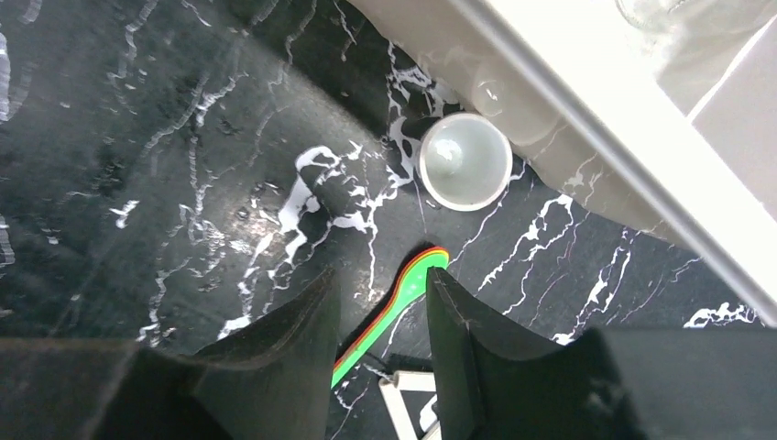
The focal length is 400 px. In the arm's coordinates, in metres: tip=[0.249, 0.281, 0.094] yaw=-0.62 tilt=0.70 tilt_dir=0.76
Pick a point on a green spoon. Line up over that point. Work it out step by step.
Green spoon: at (403, 297)
Spot straight below the gripper: (351, 231)
Error right in the image ~ 0.028 m
Error up in the image ~ -0.038 m
Image right, in the arm's axes = (cos(yaw), sin(yaw)) = (cos(-0.62), sin(-0.62)) = (0.814, -0.581)
Image up, in the arm's axes = (-sin(yaw), cos(yaw)) = (0.581, 0.814)
Move = error right * image right + error up * image up = 0.028 * (0.814, -0.581) + (-0.038) * (0.581, 0.814) = (0.001, -0.047) m
Target = tip + move = (0.249, 0.281) + (0.001, -0.047) = (0.250, 0.234) m
Length of the move = sqrt(0.001**2 + (-0.047)**2) = 0.047 m
Already lined up (within 0.02 m)? 0.047 >= 0.02, so no
